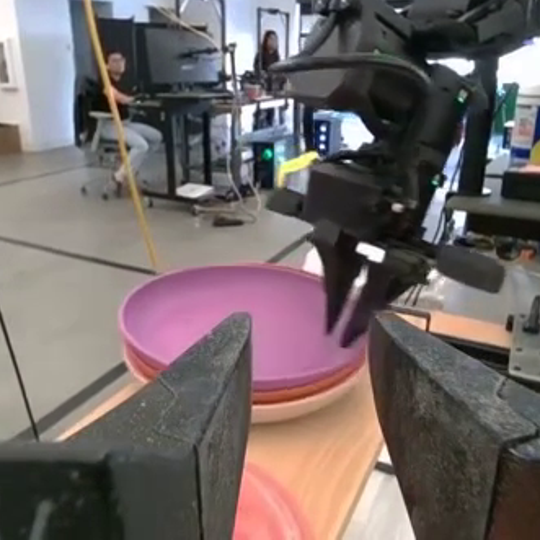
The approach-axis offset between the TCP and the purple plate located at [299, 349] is 27 centimeters.
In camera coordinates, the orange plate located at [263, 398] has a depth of 34 centimeters.
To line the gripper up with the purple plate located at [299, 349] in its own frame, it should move 2 centimeters to the right and 16 centimeters down.
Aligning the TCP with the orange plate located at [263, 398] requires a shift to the left.
